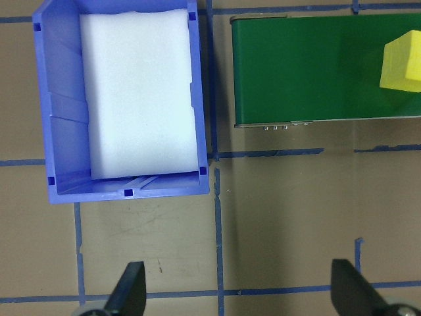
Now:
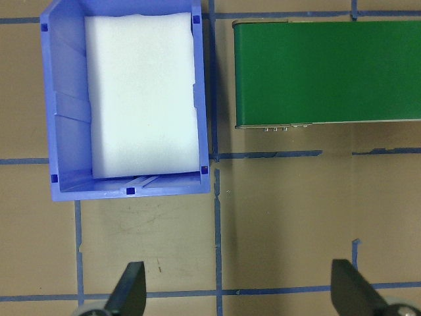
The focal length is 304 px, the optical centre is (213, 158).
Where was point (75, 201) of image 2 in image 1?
[75, 203]
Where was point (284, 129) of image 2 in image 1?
[284, 127]
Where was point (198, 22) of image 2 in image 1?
[194, 18]
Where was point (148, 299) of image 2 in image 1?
[148, 299]
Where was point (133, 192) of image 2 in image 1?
[131, 194]
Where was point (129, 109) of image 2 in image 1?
[126, 109]
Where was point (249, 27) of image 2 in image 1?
[247, 23]
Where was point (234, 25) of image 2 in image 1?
[232, 21]
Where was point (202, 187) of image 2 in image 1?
[201, 188]
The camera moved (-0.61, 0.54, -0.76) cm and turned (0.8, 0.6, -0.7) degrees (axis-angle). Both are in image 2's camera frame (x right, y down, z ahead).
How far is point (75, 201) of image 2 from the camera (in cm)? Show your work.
Match in image 1: (75, 203)
Lens distortion: small
With the camera's turn undone = (75, 203) rotated by (-0.8, -0.6, 0.7) degrees = (70, 206)
Parallax in x = 70 - 75 = -5 px, too small to triangulate
Depth by eye ≈ 52.8 cm
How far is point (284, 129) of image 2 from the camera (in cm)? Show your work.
Match in image 1: (284, 127)
Lens distortion: small
With the camera's turn undone = (284, 127) rotated by (-0.8, -0.6, 0.7) degrees = (281, 132)
Parallax in x = 281 - 284 = -3 px, too small to triangulate
Depth by eye ≈ 46.9 cm
